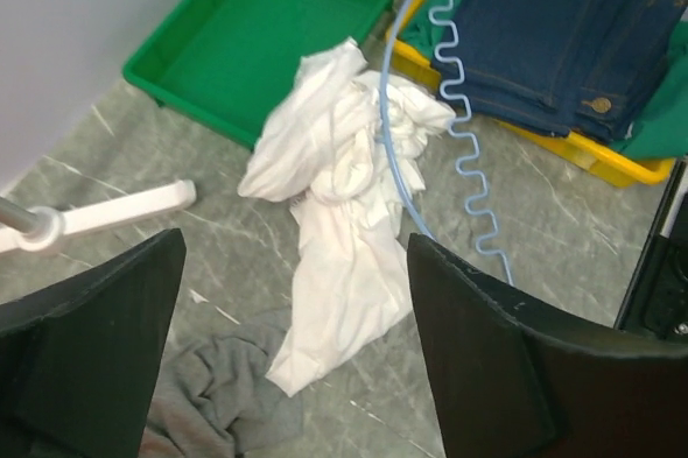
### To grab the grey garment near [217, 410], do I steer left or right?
Hmm, left.

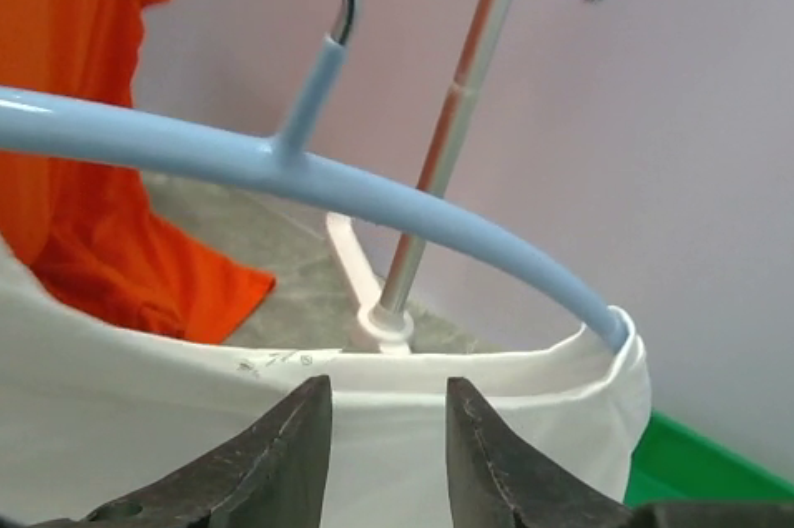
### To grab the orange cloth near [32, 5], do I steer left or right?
Hmm, left.

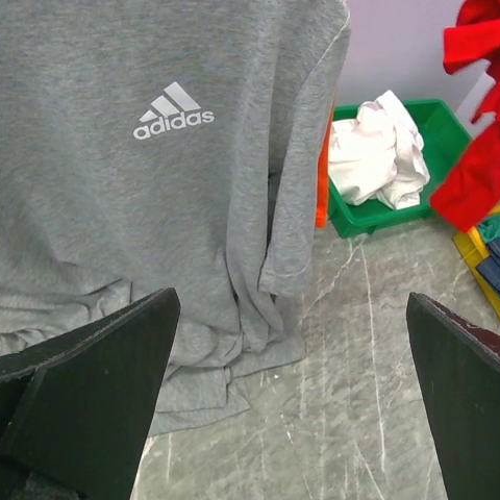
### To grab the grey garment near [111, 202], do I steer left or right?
Hmm, left.

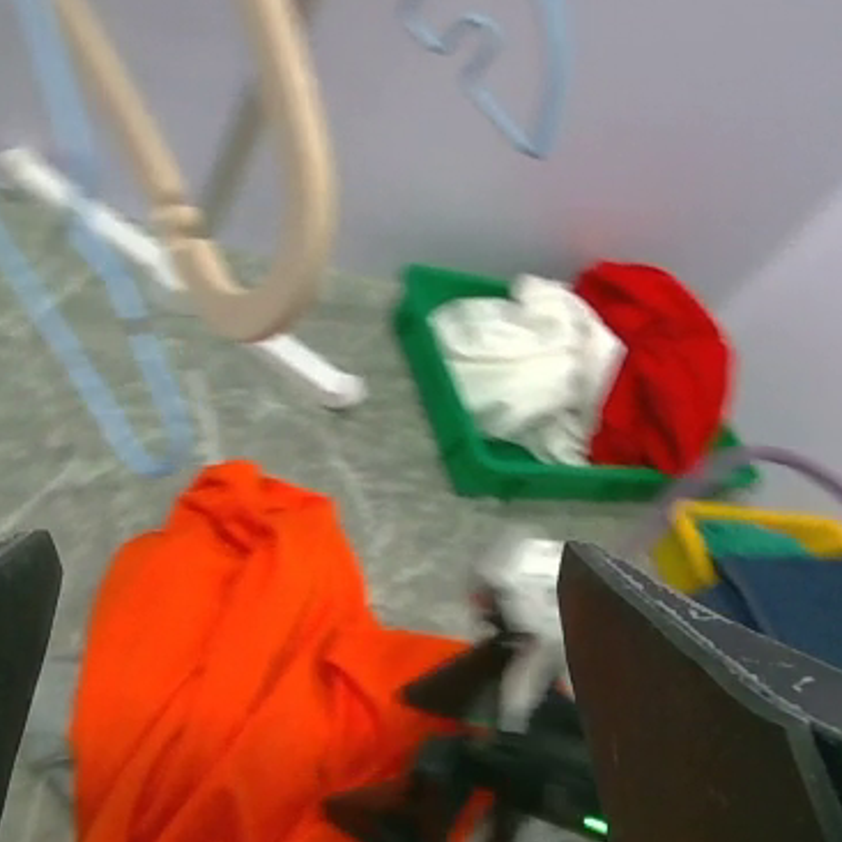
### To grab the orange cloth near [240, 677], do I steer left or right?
Hmm, left.

